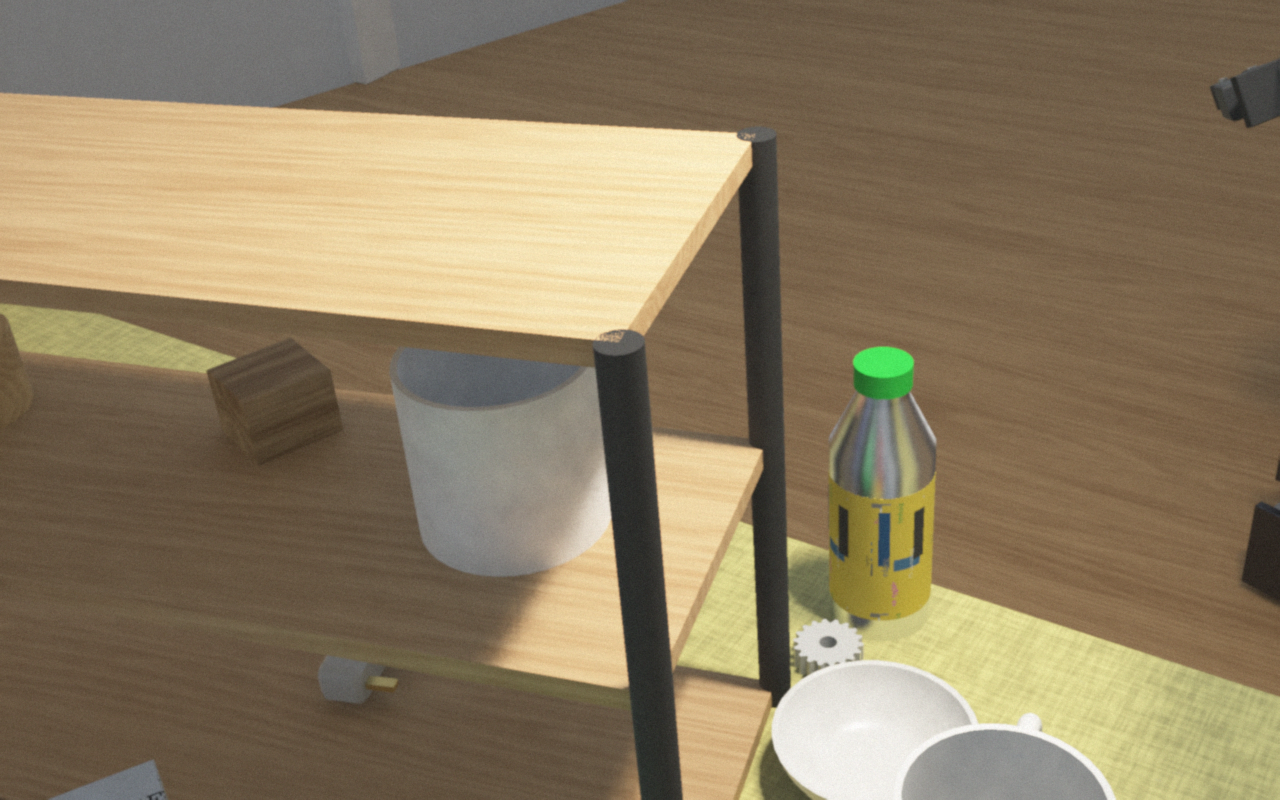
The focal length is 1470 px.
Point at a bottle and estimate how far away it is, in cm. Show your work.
Pixel: (881, 502)
Edge pixels: (828, 494), (934, 494)
Size in the image = 934 - 828 = 106 px
True size: about 5.5 cm
Distance = focal length * true size / size in the image = 1470 * 5.5 / 106 = 76.3 cm
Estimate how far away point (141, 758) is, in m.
0.75
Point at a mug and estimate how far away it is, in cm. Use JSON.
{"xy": [501, 459], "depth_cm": 58.4}
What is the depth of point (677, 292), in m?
2.48
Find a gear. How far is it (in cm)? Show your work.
Pixel: (826, 646)
Edge pixels: (794, 652), (858, 635)
Size in the image = sqrt((858 - 794)^2 + (652 - 635)^2) = 66 px
True size: about 3.7 cm
Distance = focal length * true size / size in the image = 1470 * 3.7 / 66 = 82.4 cm
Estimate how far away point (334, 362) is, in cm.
236.9
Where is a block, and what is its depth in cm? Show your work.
Pixel: (275, 400)
Edge pixels: (220, 422), (332, 379)
Size in the image = sqrt((332 - 220)^2 + (422 - 379)^2) = 120 px
True size: about 6.0 cm
Distance = focal length * true size / size in the image = 1470 * 6.0 / 120 = 73.5 cm
